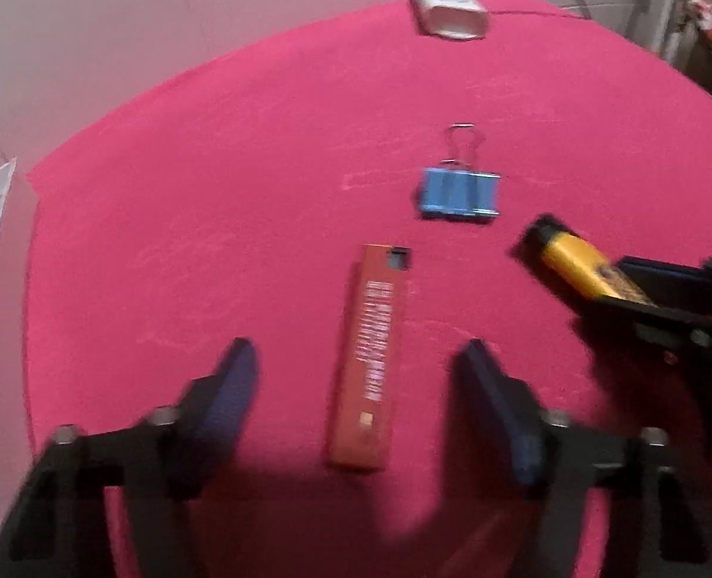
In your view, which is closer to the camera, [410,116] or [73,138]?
[410,116]

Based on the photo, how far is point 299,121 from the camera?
192 millimetres

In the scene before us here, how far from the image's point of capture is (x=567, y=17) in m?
0.295

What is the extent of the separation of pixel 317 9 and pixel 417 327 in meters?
0.315

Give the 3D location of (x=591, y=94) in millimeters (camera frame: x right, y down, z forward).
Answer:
(182, -145, 206)

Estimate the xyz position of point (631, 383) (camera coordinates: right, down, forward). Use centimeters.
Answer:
(10.9, 4.0, 11.1)

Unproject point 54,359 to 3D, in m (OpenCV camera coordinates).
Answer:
(-0.140, 0.037, 0.125)

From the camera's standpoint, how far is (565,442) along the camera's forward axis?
0.226 ft

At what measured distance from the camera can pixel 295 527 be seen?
9.7cm

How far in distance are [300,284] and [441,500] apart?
94 mm

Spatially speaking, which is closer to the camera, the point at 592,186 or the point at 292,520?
the point at 292,520

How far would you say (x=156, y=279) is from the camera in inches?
5.66

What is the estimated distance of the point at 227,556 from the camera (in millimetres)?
91

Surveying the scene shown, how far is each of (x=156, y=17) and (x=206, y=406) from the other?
28.5cm

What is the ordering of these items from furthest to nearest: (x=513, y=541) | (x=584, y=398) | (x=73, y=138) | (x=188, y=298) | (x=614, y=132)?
(x=73, y=138) → (x=614, y=132) → (x=188, y=298) → (x=584, y=398) → (x=513, y=541)

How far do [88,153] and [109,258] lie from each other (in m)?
0.116

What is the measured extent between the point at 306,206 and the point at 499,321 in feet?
0.314

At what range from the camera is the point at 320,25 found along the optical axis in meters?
0.270

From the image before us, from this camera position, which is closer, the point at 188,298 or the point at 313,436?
the point at 313,436

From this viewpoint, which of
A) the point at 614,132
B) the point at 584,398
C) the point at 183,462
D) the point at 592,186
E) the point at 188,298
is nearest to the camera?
the point at 183,462

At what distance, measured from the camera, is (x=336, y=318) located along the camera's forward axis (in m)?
0.133

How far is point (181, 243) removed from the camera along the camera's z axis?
6.03 inches

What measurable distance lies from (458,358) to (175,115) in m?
0.230
